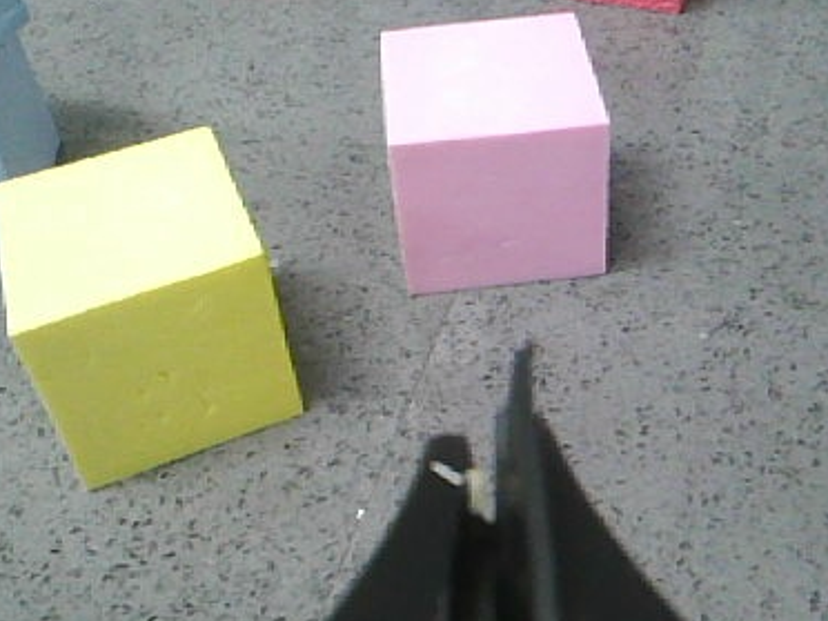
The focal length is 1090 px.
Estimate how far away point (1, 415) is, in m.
0.313
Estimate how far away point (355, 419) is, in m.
0.305
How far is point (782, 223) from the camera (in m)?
0.357
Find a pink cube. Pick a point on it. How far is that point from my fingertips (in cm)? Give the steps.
Where the fingertips would meet: at (500, 515), depth ≈ 11.7 cm
Pink cube: at (495, 116), depth ≈ 30.7 cm
Forward = object depth - fingertip depth = 30.7 - 11.7 = 19.0 cm
Right of the fingertips ≈ 0.4 cm
Down from the fingertips ≈ -5.9 cm
Total distance = sqrt(forward^2 + right^2 + down^2) = sqrt(19.0^2 + 0.4^2 + (-5.9)^2) = 19.9 cm
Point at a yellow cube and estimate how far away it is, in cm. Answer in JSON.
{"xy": [139, 294], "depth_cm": 26.0}
